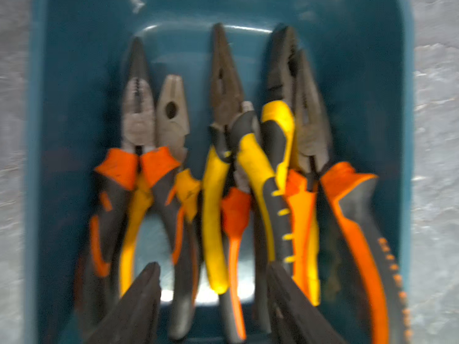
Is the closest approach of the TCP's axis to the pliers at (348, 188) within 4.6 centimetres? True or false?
false
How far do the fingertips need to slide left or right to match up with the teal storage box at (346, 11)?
right by 7.5 centimetres
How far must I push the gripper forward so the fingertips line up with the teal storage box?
~7.3 centimetres
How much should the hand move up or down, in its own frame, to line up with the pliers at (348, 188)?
up by 3.0 centimetres
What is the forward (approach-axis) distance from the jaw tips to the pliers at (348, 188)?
~1.9 centimetres
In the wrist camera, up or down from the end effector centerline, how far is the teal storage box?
up by 10.2 centimetres
